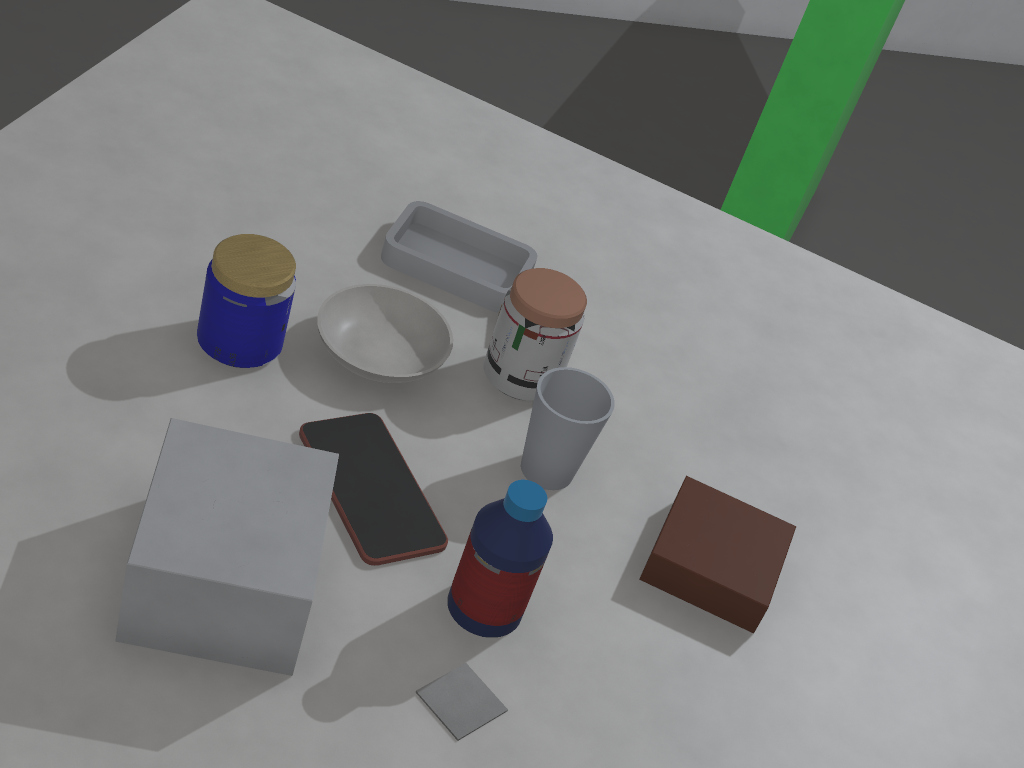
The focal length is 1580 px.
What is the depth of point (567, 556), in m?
1.31
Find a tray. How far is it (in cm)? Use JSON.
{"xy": [455, 254], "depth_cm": 156.1}
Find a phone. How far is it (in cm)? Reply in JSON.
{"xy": [376, 490], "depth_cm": 129.4}
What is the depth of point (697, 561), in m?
1.29
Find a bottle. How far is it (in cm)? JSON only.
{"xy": [501, 562], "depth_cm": 116.5}
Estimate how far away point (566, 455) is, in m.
1.32
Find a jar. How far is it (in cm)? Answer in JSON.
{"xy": [534, 331], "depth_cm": 137.3}
